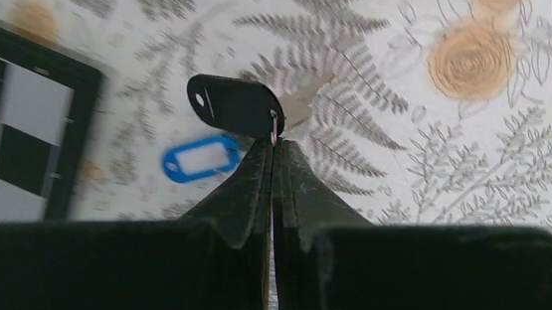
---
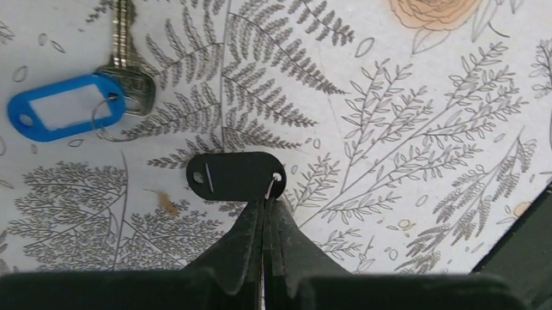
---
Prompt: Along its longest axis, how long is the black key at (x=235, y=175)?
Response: Around 4.6 centimeters

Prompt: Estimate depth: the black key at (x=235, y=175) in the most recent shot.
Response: Around 16.8 centimeters

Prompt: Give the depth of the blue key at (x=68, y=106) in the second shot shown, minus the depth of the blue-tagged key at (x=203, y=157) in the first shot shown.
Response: -9.4 centimeters

